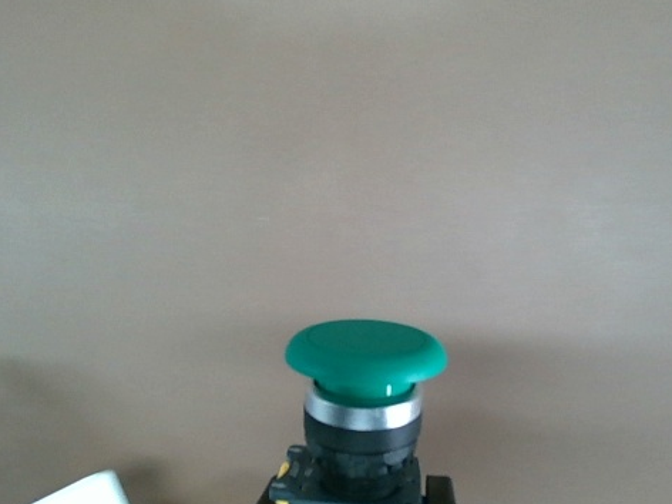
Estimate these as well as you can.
1. Can the hand, opened 8 cm, get around the green cap located at (x=365, y=363)? (yes/no)
yes
2. What distance separates the green cap located at (x=365, y=363) from the camera?
It's about 12.8 cm away.
